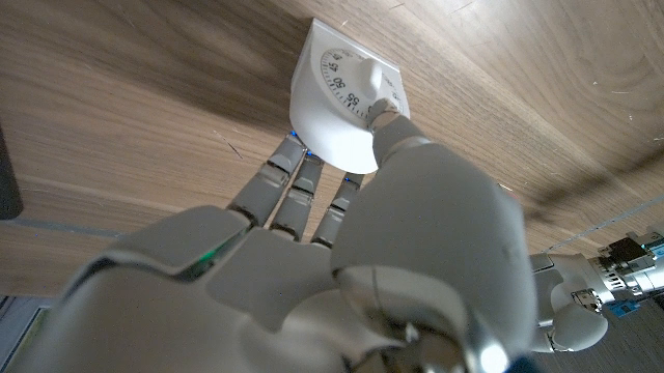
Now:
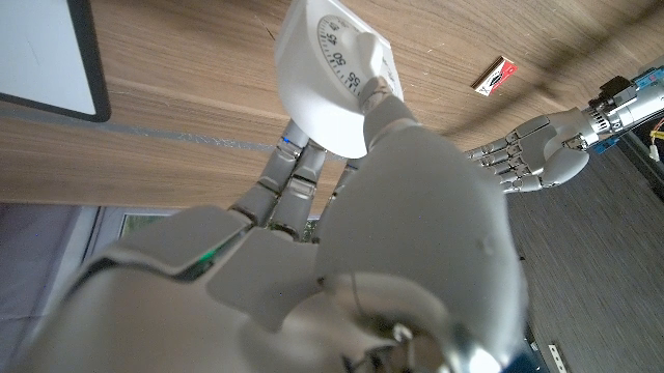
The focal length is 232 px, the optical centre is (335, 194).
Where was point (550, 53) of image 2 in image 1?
[550, 184]
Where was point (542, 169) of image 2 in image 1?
[550, 322]
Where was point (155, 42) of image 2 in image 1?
[84, 146]
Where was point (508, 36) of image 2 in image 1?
[506, 168]
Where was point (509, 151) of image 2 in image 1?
hidden
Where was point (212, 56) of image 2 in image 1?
[159, 163]
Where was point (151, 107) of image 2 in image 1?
[80, 206]
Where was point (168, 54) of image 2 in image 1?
[102, 158]
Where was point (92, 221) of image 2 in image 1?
out of view
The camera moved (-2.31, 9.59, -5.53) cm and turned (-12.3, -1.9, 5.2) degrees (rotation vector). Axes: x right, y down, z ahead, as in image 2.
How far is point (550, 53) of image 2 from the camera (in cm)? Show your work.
In image 1: (550, 184)
Lens distortion: small, but non-square pixels can throw off triangulation
Depth ≈ 37.0 cm
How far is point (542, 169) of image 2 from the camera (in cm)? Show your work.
In image 1: (550, 322)
Lens distortion: small, but non-square pixels can throw off triangulation
Depth ≈ 36.9 cm
